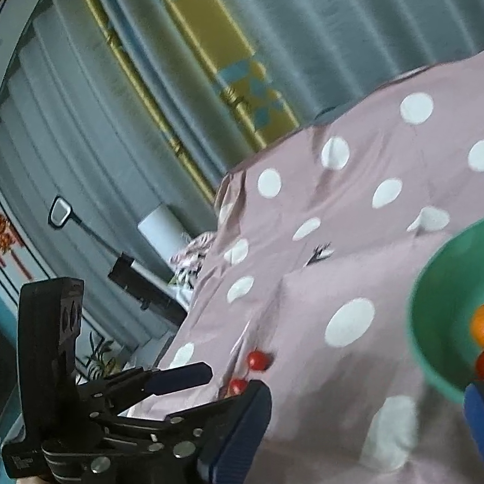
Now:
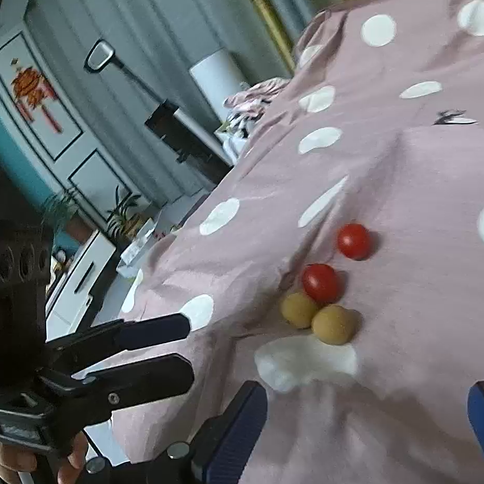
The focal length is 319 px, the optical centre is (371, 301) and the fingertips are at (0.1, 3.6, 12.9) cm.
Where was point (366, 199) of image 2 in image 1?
[262, 332]
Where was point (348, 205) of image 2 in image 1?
[251, 339]
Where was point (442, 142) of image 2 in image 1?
[305, 280]
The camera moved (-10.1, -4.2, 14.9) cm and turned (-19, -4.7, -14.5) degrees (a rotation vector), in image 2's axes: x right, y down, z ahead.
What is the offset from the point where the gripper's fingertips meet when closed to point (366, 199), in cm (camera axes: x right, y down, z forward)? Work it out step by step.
Same point in image 1: (262, 332)
Lens distortion: too large to triangulate
Estimated depth: about 27.7 cm
Right of the camera: about -0.5 cm
Down from the camera: about -9.2 cm
Offset = (right, down, depth) - fingertips = (-0.5, -9.2, 27.7) - (0.1, 3.6, 12.9) = (-0.6, -12.8, 14.8) cm
Would closing now pinch that exact spot? no
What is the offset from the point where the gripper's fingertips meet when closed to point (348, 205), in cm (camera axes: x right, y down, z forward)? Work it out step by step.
Same point in image 1: (251, 339)
Lens distortion: too large to triangulate
Estimated depth: about 26.8 cm
Right of the camera: about -2.0 cm
Down from the camera: about -8.4 cm
Offset = (right, down, depth) - fingertips = (-2.0, -8.4, 26.8) - (0.1, 3.6, 12.9) = (-2.1, -12.0, 13.9) cm
Would closing now pinch that exact spot? no
